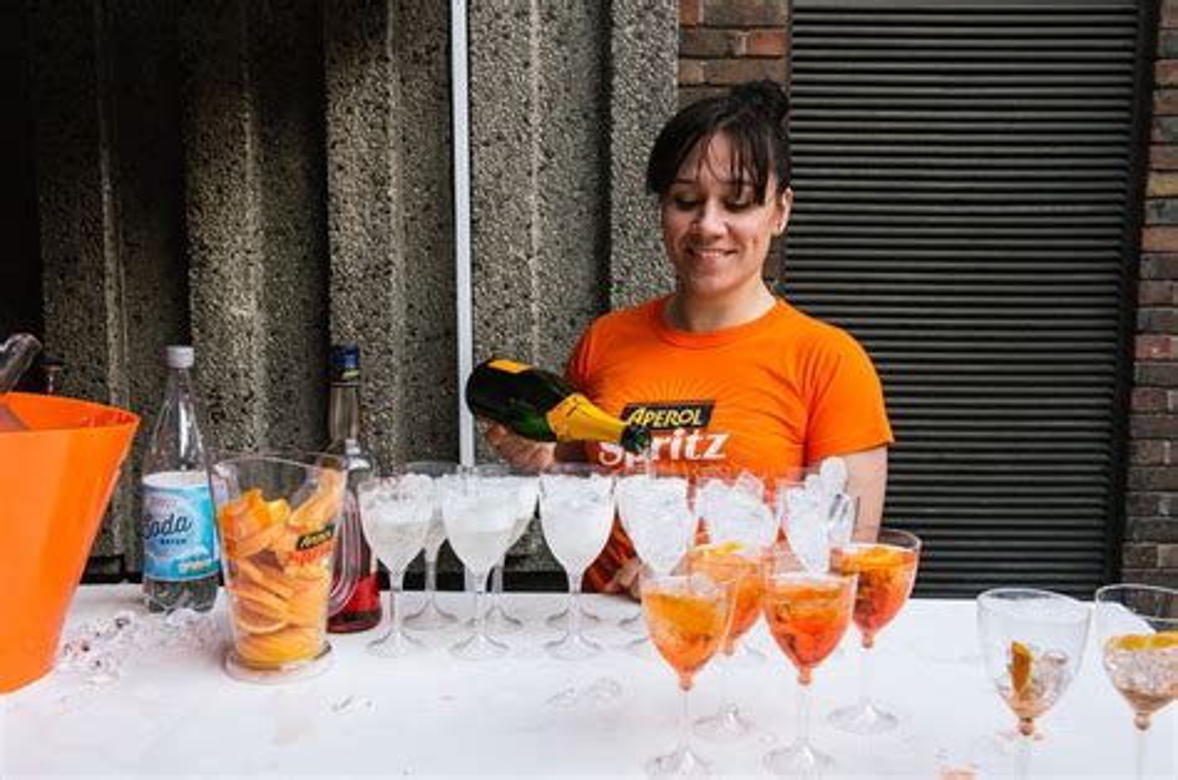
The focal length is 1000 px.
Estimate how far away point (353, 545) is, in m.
1.296
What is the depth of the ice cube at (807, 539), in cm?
115.7
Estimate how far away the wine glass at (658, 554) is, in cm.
122.0
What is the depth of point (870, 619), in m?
1.071
